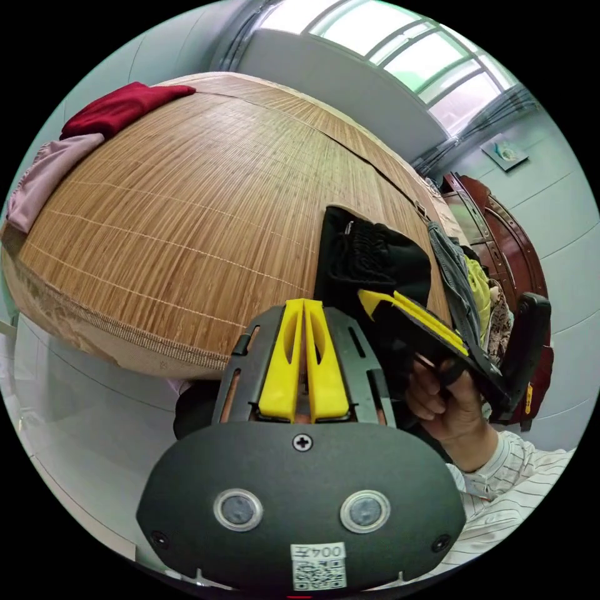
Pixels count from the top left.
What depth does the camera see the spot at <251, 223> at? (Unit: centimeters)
Its depth is about 26.8 cm.
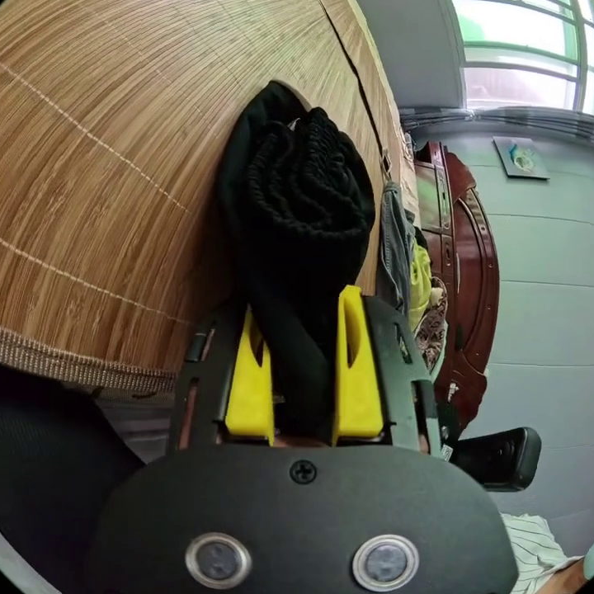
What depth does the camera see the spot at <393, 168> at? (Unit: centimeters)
Its depth is about 113.7 cm.
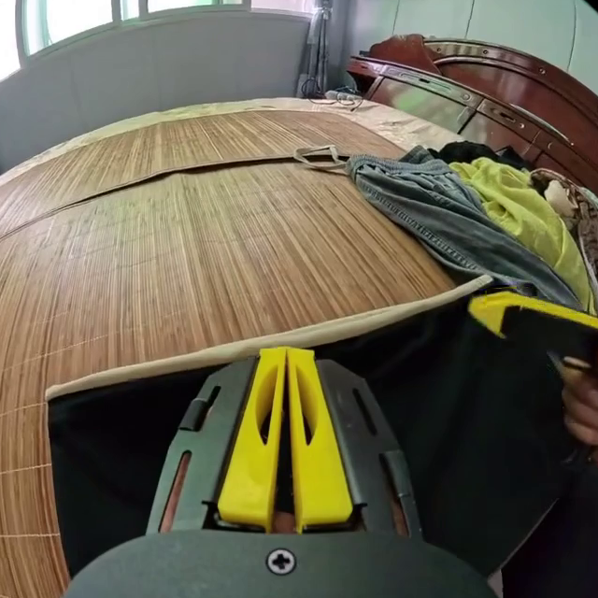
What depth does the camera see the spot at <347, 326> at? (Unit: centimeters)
Its depth is about 27.1 cm.
